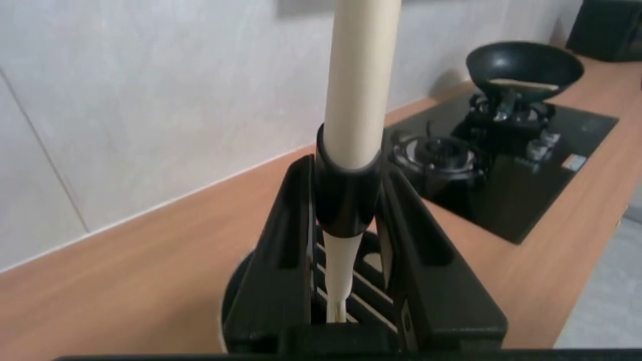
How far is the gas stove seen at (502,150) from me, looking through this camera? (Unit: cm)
About 71.0 centimeters.
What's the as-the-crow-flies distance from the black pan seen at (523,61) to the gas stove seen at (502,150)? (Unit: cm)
About 37.5 centimeters.
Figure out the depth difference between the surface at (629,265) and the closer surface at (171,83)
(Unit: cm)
81.6 centimeters.
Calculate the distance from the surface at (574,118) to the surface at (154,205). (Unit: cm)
It's about 100.4 centimeters.
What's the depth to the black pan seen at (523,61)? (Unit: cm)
The camera is 90.7 centimeters from the black pan seen at (523,61).
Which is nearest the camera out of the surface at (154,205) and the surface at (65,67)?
The surface at (65,67), it seems.
